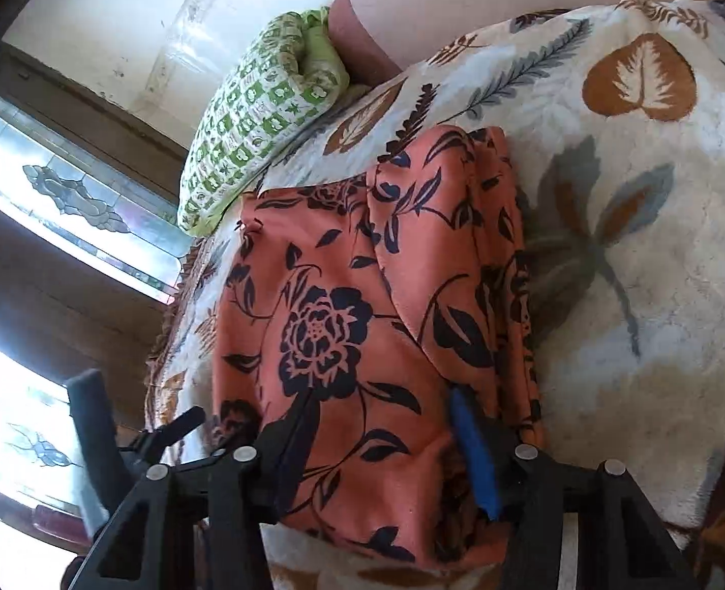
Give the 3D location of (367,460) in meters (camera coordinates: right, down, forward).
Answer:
(0.001, 0.064, 0.110)

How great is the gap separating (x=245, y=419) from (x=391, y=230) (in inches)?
6.49

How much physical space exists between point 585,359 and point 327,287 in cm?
13.8

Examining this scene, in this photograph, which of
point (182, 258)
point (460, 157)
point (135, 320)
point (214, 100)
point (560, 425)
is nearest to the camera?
point (560, 425)

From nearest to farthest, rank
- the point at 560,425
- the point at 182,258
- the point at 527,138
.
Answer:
the point at 560,425
the point at 527,138
the point at 182,258

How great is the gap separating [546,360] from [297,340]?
0.13 metres

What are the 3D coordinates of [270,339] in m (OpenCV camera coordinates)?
(-0.062, 0.030, 0.203)

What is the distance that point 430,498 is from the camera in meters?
0.09

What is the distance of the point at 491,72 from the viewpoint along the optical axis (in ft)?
0.83

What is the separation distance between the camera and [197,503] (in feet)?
0.20

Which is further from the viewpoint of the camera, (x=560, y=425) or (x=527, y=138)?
(x=527, y=138)

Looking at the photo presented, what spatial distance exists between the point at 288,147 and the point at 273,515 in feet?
1.93

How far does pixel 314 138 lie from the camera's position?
47.9 centimetres

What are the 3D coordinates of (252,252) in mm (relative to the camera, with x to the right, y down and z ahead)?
(-96, -38, 262)

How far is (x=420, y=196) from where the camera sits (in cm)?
15.2

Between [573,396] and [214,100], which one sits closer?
[573,396]

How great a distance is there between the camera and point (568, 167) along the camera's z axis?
6.20 inches

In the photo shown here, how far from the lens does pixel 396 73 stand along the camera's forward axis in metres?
0.46

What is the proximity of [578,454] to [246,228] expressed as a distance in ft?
0.96

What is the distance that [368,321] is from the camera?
143 mm

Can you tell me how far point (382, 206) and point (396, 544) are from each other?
168mm

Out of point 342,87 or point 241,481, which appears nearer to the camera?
point 241,481

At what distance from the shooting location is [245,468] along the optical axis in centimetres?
6.8
